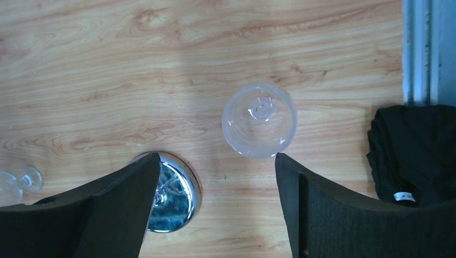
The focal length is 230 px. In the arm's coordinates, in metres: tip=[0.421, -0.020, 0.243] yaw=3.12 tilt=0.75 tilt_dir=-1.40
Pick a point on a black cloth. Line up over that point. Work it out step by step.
Black cloth: pixel (412, 133)
Spot straight below the gripper: (246, 122)
Gap right in the picture ≈ 0.207 m
Gap up in the picture ≈ -0.004 m
Picture right, in the arm's axes = (cos(yaw), sin(yaw)) = (cos(3.12), sin(3.12)) = (-1.000, 0.022)
Picture up, in the arm's axes = (-sin(yaw), cos(yaw)) = (-0.022, -1.000)
Move = gap right × picture right + gap up × picture up = 0.207 × (-1.000, 0.022) + (-0.004) × (-0.022, -1.000) = (-0.207, 0.009) m
Goal = tip + move = (0.421, -0.020) + (-0.207, 0.009) = (0.214, -0.011) m
Length of the move = √((-0.207)² + 0.009²) = 0.207 m
Already lined up (within 0.02 m)? 0.207 ≥ 0.02, so no
